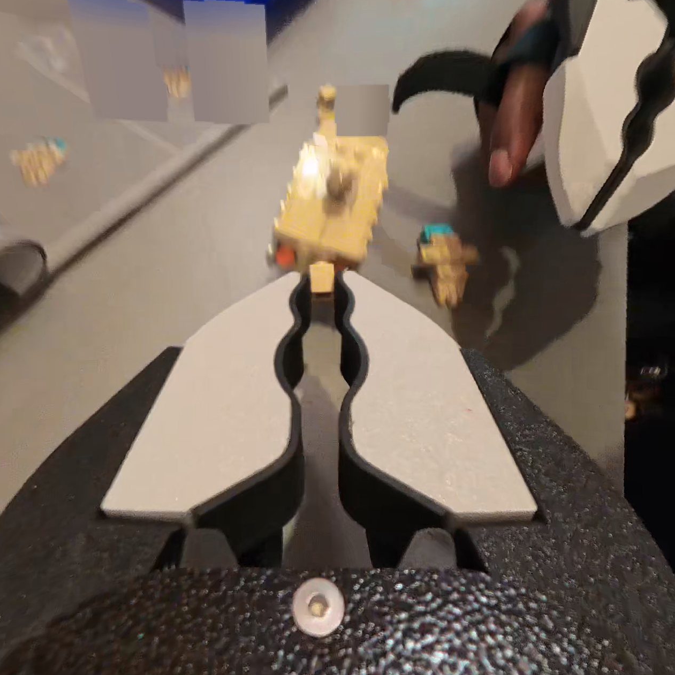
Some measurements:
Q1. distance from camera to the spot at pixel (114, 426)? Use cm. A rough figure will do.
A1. 8

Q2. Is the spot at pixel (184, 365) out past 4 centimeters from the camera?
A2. Yes.

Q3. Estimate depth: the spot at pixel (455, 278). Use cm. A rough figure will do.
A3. 22

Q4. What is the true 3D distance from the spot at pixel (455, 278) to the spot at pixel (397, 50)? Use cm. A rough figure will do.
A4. 21

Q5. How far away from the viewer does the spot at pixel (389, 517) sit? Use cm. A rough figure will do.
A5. 7

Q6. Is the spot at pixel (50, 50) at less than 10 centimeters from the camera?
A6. No.

